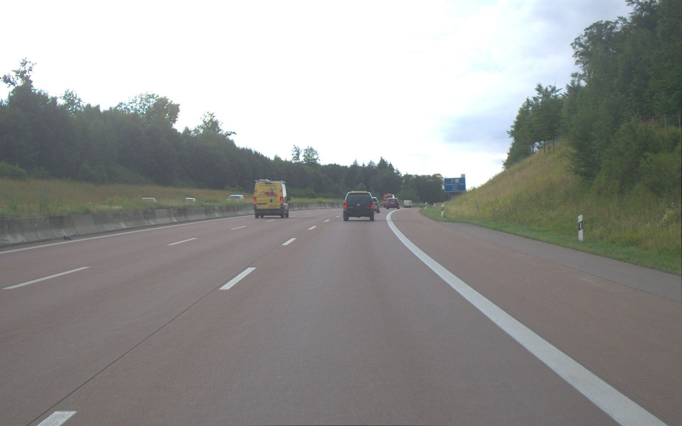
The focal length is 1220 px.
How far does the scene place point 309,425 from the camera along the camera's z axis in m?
8.06

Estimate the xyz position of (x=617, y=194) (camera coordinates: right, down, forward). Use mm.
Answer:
(12629, -641, 55116)

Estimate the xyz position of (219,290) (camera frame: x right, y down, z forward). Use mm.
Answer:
(-1854, 1269, 18975)

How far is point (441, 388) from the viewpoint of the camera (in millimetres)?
9603

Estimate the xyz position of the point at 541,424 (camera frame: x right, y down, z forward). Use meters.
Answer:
(1.36, 1.44, 8.17)

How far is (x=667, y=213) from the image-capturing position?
38519mm

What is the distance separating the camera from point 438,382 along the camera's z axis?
32.8 feet

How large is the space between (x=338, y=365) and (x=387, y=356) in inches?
27.8

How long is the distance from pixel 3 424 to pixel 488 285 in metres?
13.2

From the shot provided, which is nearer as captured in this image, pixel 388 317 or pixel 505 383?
pixel 505 383

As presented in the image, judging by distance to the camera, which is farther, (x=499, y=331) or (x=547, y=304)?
(x=547, y=304)

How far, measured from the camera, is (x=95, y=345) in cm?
1217

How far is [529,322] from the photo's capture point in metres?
14.6

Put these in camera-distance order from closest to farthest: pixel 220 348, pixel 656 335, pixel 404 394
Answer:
pixel 404 394
pixel 220 348
pixel 656 335

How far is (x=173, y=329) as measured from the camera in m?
13.7

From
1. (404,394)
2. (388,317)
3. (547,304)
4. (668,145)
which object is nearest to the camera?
(404,394)

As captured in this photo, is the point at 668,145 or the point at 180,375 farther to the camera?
the point at 668,145

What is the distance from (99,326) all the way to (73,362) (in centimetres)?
316

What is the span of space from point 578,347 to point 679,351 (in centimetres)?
98

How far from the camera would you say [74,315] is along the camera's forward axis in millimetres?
15351

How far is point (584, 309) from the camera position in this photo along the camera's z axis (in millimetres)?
16268

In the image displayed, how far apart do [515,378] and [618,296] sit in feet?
28.5

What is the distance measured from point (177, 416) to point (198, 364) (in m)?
2.53
